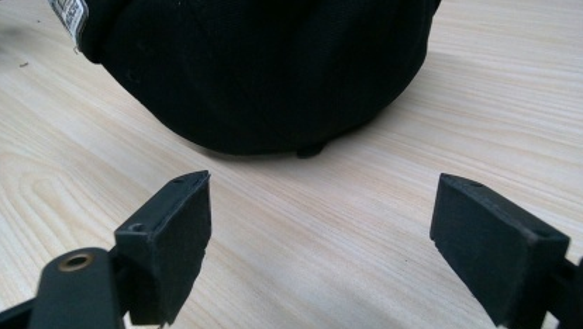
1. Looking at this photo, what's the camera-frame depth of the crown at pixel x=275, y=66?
13.7 cm from the camera.
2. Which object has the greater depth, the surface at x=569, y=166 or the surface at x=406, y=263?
The surface at x=569, y=166 is farther.
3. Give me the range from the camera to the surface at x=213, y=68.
Looks like 13.1 cm.
